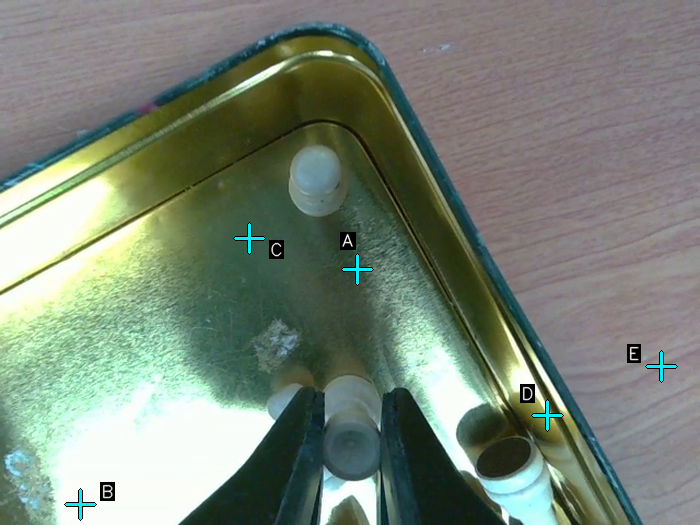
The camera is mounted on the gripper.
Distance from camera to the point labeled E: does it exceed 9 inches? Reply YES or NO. NO.
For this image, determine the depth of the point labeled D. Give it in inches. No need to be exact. 3 inches.
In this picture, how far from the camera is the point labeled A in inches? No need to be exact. 5 inches.
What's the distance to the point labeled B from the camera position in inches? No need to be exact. 5 inches.
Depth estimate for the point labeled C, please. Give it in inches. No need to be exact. 5 inches.
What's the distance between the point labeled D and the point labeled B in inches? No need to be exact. 5 inches.
